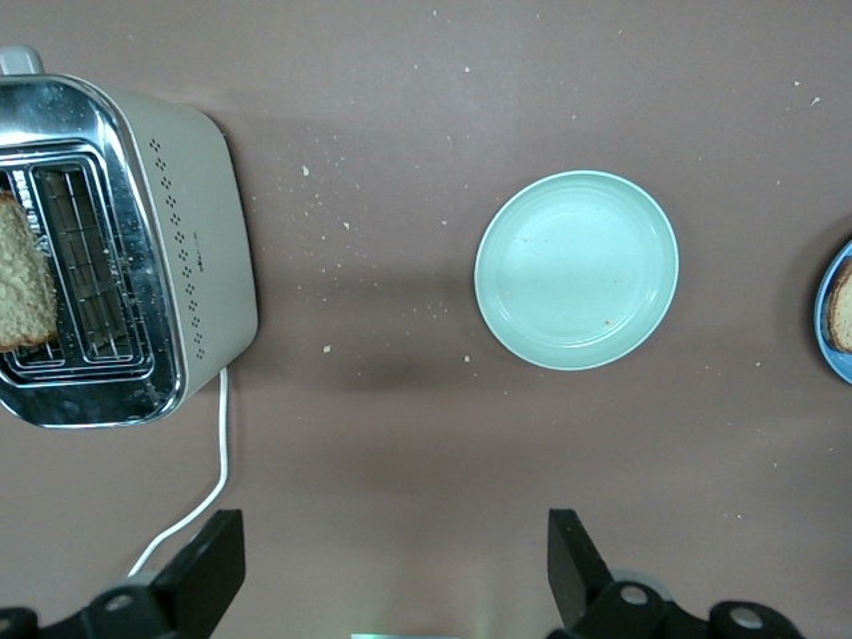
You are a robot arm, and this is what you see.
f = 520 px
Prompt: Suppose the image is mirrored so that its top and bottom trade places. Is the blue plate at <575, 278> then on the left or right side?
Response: right

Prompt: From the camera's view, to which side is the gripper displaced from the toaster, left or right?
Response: right

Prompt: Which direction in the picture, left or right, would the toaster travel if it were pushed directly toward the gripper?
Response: right

